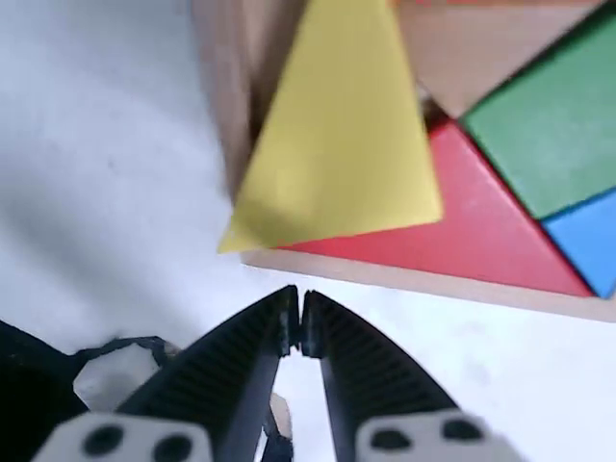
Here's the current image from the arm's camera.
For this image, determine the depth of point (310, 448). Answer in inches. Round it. Maybe 10 inches.
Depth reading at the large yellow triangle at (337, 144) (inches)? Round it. Depth: 4 inches.
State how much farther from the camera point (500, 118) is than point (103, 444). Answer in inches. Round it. Around 1 inch deeper.
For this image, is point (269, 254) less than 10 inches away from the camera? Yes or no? Yes.
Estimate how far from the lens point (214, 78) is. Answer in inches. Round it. I'd estimate 5 inches.
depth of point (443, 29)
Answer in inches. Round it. It's roughly 4 inches from the lens.
